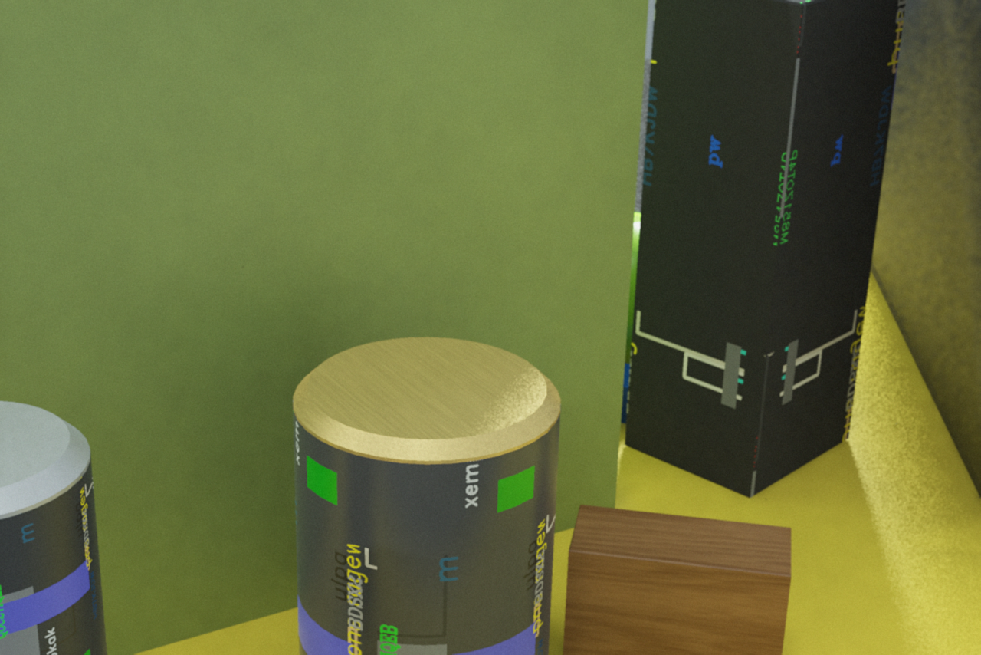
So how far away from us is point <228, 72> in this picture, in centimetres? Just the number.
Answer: 44.3
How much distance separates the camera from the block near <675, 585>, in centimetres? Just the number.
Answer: 47.1
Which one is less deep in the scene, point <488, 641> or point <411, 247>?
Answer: point <488, 641>
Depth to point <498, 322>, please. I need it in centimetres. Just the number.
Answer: 52.4
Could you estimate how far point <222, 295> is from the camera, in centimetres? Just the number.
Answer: 46.7
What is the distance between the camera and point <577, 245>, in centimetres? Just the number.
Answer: 53.0
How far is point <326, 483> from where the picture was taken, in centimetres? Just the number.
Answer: 41.1
